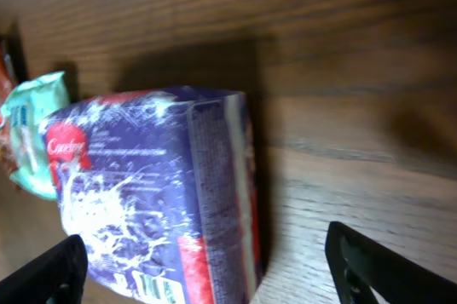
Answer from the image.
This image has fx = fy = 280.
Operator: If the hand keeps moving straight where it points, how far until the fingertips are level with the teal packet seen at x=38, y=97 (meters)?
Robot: 0.159m.
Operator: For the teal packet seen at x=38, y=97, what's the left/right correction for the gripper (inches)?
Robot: Left by 5.4in.
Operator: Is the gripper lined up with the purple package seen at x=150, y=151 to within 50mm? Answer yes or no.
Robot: Yes.
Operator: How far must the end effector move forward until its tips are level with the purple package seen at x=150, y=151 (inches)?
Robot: 1.6in.
